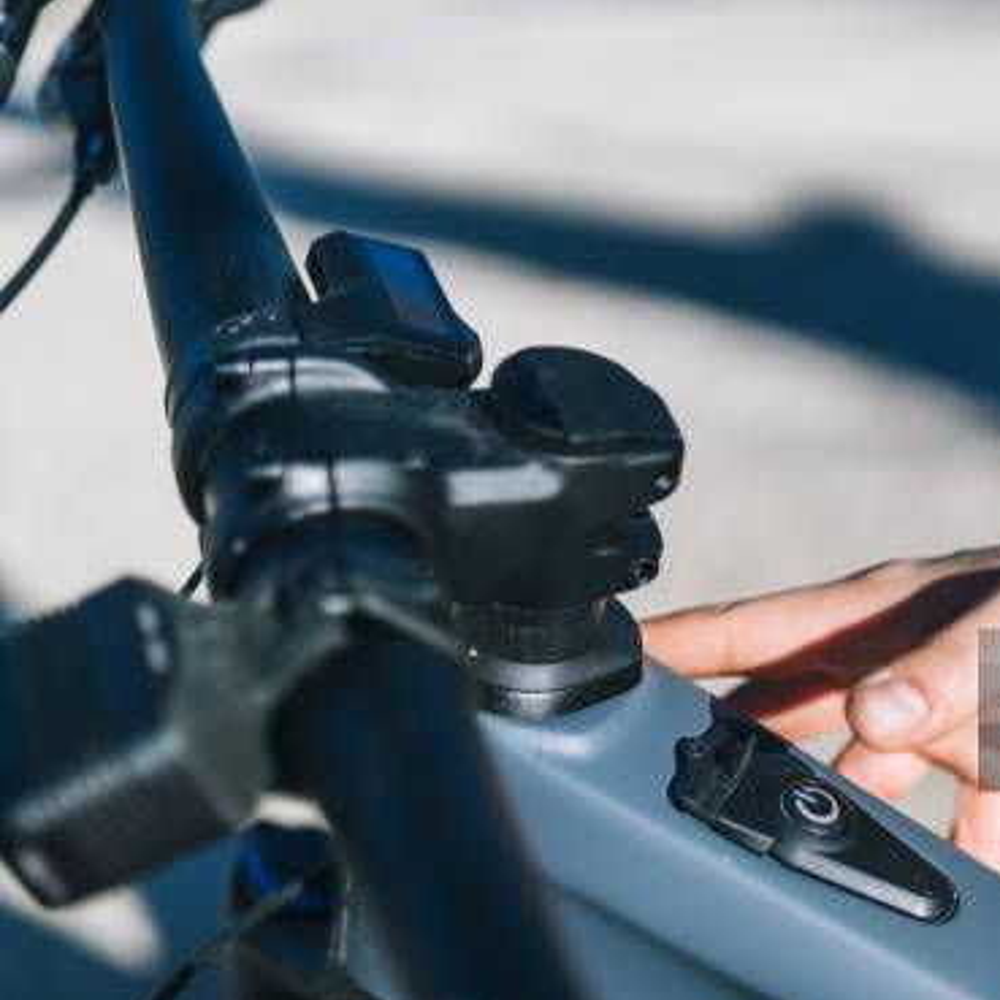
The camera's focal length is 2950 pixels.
Q: i need the depth for the black plastic component at <800, 819>
Roughly is fine. Reply in plain English.
A: Around 806 millimetres.
